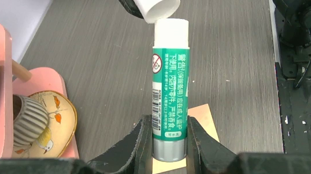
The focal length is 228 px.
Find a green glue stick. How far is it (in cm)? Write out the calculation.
Position in the image: (169, 98)
Edge pixels: (170, 18), (170, 162)
Apparent span = 162 − 18 = 144 px
Physical span ≈ 7.3 cm
Distance = focal length × physical span ÷ apparent span = 228 × 7.3 ÷ 144 = 11.6 cm
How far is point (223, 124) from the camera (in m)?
0.435
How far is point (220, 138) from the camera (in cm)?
42.5
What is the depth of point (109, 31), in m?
0.644
